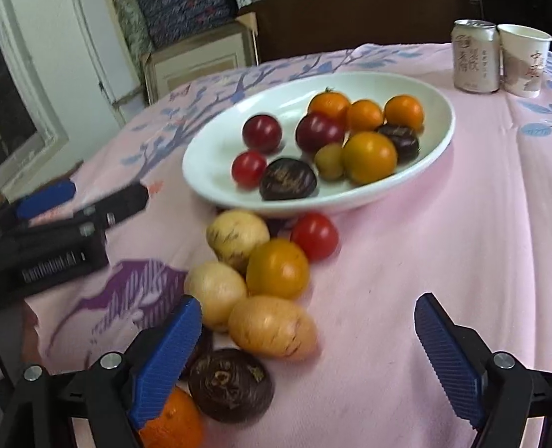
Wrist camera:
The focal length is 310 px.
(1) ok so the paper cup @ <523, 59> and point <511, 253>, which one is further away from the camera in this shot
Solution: The paper cup @ <523, 59>.
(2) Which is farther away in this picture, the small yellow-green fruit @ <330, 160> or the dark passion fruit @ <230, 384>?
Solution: The small yellow-green fruit.
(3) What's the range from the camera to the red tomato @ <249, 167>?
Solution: 256 mm.
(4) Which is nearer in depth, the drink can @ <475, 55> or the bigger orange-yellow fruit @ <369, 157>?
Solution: The bigger orange-yellow fruit.
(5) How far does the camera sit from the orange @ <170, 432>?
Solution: 107 mm.
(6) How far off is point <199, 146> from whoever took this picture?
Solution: 311 mm.
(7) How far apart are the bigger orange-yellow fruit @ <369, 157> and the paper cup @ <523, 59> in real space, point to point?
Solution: 264 mm.
